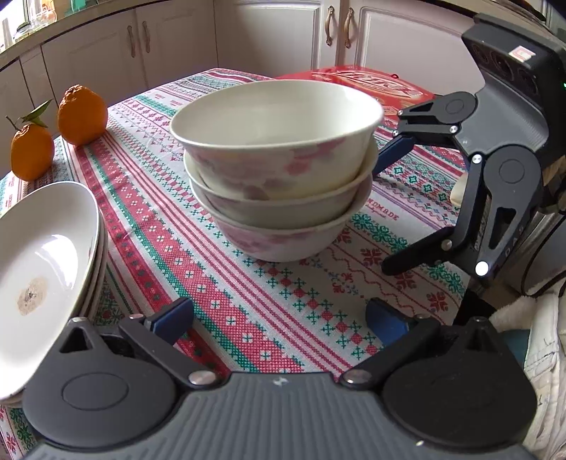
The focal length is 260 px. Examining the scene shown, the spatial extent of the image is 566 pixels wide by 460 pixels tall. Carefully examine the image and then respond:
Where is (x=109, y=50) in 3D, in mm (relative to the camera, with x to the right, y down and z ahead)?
(-634, -696, 635)

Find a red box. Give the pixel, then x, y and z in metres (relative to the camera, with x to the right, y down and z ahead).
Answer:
(357,83), at (0.164, -0.326, 0.473)

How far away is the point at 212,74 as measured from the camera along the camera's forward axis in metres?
0.47

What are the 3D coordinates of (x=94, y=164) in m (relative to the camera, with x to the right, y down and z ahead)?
(-0.233, -0.093, 0.261)

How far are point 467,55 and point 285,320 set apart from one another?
78.1cm

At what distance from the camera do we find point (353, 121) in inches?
5.81

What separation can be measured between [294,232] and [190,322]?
0.08 metres

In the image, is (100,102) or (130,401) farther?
(100,102)

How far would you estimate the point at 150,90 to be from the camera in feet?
1.41

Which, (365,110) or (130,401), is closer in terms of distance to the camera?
(130,401)

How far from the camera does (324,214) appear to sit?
0.404ft

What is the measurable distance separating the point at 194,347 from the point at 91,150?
0.32 meters

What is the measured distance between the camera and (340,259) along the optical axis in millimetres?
179

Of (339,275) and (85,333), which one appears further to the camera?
(339,275)

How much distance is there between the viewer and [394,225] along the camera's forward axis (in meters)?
0.20

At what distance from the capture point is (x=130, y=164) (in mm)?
256

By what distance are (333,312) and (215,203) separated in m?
0.09

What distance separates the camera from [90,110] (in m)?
0.27
